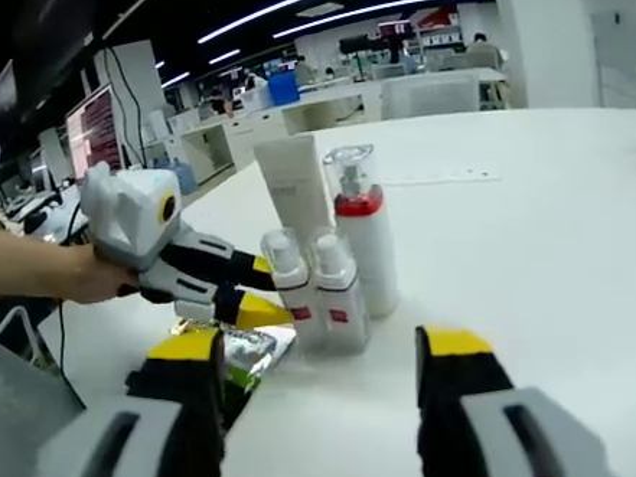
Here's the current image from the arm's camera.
The estimated depth of pixel [403, 422] from the camera is 191 mm.
For pixel [332, 310] versus pixel [404, 147], the deeper object is pixel [404, 147].
The distance separating pixel [403, 422] and pixel [416, 15] is roughly 5940 mm.
The range from the camera to pixel [446, 340] is 82 mm.
In this image, the depth of pixel [473, 6] is roughly 3733 mm.
Along the camera's viewing axis, pixel [410, 392] is 213 mm out.
The camera's distance to pixel [416, 15] comes out to 4130 mm.
distance from pixel [410, 392] to pixel [446, 340] is roughly 164 mm
